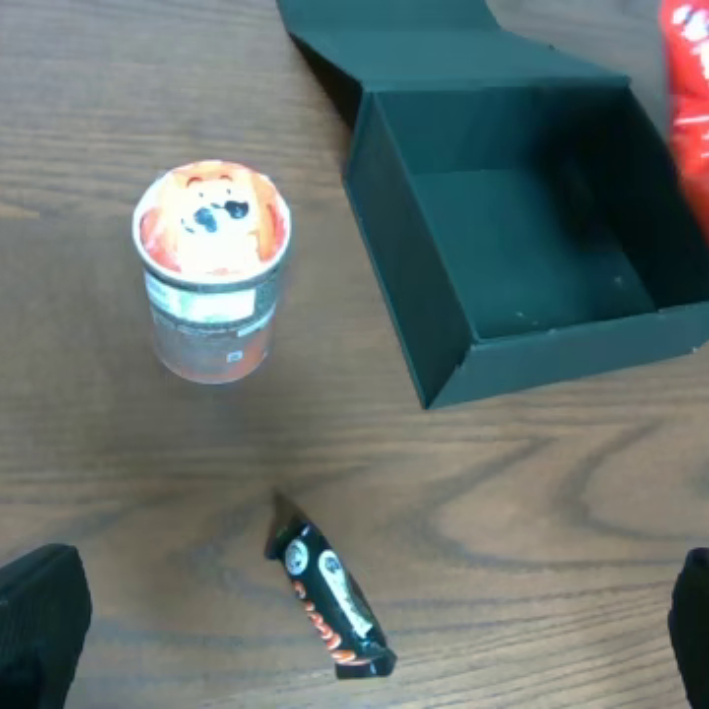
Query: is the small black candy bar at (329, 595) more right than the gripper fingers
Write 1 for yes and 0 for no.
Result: 0
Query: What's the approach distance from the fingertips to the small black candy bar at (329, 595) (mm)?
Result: 140 mm
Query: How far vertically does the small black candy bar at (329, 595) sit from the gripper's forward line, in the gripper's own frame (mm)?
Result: Down 152 mm
